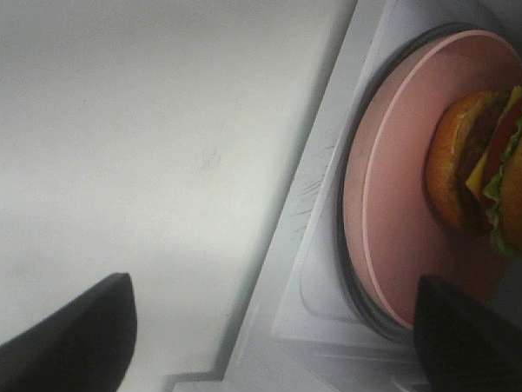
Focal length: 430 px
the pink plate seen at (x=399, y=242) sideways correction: 0.092 metres right.
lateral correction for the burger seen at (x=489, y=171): 0.137 metres right.
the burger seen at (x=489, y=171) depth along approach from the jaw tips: 0.158 metres.
